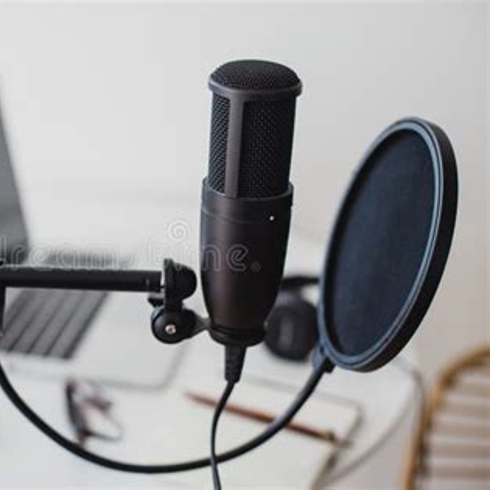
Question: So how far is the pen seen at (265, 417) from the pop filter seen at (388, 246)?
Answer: 29 centimeters

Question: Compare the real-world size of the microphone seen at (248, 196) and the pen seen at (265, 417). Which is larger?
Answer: The microphone

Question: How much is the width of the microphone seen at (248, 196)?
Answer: 5 centimeters

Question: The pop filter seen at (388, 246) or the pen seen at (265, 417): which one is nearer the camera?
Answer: The pop filter

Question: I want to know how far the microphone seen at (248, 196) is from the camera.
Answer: 86 centimeters

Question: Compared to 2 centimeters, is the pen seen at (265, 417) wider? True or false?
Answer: False

